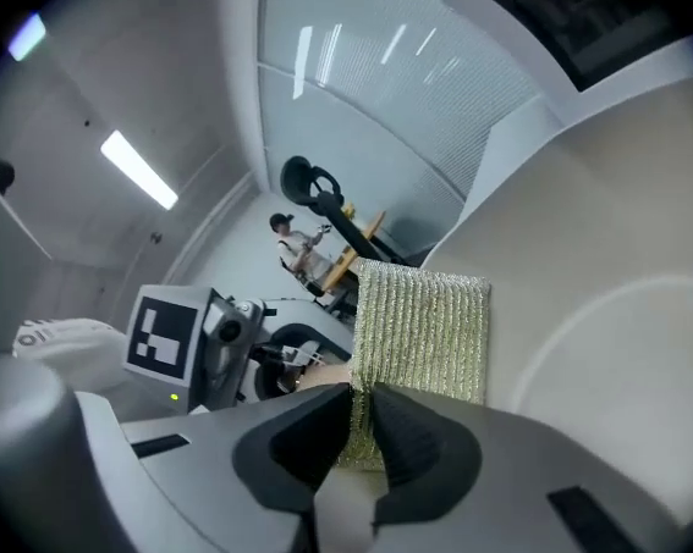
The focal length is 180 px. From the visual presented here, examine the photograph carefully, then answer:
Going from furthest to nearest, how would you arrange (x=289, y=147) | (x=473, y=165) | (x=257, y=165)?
(x=257, y=165), (x=289, y=147), (x=473, y=165)

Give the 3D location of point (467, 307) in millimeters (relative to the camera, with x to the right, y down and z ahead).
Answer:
(82, 20, 109)

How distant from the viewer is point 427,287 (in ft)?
0.374

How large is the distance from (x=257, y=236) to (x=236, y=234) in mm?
380

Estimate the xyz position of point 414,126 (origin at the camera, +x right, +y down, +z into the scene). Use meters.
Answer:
(0.442, -1.032, 1.030)

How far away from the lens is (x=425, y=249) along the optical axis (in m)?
2.122

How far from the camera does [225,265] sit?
290.0cm

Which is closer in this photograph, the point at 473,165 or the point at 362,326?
the point at 362,326

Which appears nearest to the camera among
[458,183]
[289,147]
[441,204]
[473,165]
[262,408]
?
[262,408]

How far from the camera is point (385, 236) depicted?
93.77 inches

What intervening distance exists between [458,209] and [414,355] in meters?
1.695

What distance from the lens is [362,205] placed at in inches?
83.06

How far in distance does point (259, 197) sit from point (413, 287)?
3.613 metres

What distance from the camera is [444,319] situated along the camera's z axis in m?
0.109

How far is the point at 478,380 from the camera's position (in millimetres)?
96

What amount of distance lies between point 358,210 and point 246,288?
220.2 centimetres

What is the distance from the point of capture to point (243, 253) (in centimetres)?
295.6

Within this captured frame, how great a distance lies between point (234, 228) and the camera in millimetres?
2948

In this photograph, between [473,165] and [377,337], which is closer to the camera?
[377,337]

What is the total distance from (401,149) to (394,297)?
61.21 inches

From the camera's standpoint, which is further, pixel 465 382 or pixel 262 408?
pixel 465 382

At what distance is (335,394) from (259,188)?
3.714 metres

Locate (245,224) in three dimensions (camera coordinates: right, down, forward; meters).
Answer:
(-1.752, -0.922, 2.981)
